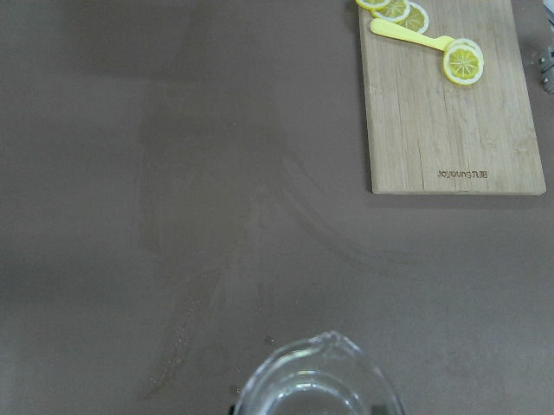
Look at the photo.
Prompt: dist the spot at pixel (x=525, y=31) to the spot at pixel (x=30, y=251)?
A. 0.448 m
B. 0.765 m
C. 0.262 m
Response: B.

Prompt: Tell me the distance between the spot at pixel (x=152, y=176) and the spot at pixel (x=418, y=16).
A. 0.909 m
B. 0.440 m
Response: B.

Prompt: Okay, the spot at pixel (x=30, y=251) versus the spot at pixel (x=525, y=31): which one's closer to the camera?
A. the spot at pixel (x=525, y=31)
B. the spot at pixel (x=30, y=251)
Response: B.

Prompt: Depth reading at the spot at pixel (x=436, y=207)?
A. 0.263 m
B. 0.538 m
Response: B.

Prompt: camera to the spot at pixel (x=152, y=176) distance pls
A. 0.777 m
B. 0.506 m
C. 1.195 m
Response: B.

